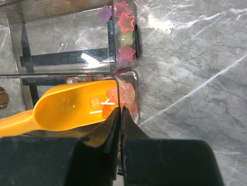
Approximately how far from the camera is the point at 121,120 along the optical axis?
0.359 feet

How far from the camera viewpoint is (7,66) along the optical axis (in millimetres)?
277

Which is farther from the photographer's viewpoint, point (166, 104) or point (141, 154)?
point (166, 104)

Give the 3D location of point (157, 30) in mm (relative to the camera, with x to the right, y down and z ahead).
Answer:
(34, -69, 168)

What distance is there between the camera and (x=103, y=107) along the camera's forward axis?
181 mm

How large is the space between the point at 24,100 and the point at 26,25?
133mm

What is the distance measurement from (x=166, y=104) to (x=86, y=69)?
0.390ft

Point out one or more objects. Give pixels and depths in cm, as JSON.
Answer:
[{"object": "candies", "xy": [125, 23], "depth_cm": 15.0}]

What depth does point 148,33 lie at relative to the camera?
0.172 m

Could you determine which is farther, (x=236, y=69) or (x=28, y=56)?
(x=28, y=56)

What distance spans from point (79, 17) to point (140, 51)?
9.6 centimetres

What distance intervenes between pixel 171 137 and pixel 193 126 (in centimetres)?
3.0

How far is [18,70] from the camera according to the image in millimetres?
268

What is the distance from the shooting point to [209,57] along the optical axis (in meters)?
0.155

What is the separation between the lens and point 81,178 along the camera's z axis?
3.7 cm

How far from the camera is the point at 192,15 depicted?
152 millimetres

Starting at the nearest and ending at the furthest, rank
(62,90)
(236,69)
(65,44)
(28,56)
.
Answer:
1. (236,69)
2. (62,90)
3. (65,44)
4. (28,56)

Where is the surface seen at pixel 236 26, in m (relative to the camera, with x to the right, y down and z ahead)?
(0.104, -0.061, 0.141)
